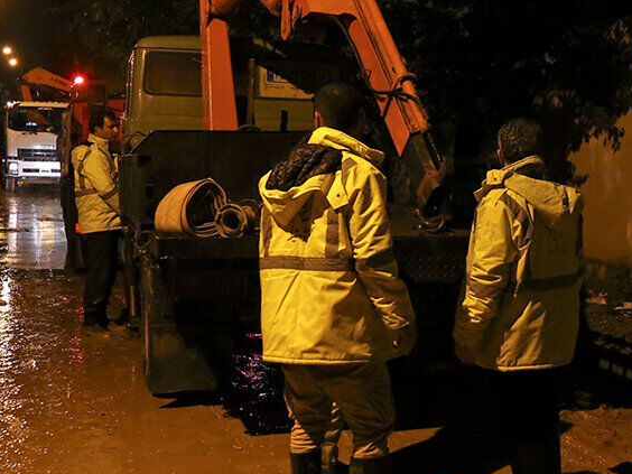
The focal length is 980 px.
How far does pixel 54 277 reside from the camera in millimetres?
12763

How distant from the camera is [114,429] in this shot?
20.4ft

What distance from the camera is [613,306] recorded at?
9.41 m

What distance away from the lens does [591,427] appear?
6.19 meters

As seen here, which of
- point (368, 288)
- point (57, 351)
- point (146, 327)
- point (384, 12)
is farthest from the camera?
point (384, 12)

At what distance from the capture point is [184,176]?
6.95 m

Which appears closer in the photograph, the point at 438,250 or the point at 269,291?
the point at 269,291

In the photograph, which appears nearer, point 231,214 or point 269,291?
point 269,291

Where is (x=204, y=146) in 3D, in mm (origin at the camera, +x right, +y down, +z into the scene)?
(-771, -635, 6986)

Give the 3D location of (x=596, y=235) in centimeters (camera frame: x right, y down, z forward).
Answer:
(308, -1, 1054)

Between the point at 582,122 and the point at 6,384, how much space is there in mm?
6626

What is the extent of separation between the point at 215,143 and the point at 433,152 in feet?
5.59

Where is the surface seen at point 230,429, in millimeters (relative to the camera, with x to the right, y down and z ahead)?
(-530, 1209, 6224)

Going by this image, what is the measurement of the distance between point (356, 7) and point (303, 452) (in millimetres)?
4617

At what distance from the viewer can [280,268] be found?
160 inches

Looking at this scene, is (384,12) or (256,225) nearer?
(256,225)

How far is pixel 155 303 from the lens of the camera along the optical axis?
617cm

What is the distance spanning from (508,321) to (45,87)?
15597mm

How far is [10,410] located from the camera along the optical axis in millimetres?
6660

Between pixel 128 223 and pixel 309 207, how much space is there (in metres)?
4.50

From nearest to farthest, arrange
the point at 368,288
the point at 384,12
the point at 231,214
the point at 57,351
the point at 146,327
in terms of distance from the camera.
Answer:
the point at 368,288 → the point at 231,214 → the point at 146,327 → the point at 57,351 → the point at 384,12

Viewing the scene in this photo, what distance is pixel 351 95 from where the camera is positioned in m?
4.24

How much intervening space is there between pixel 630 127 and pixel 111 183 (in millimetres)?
5207
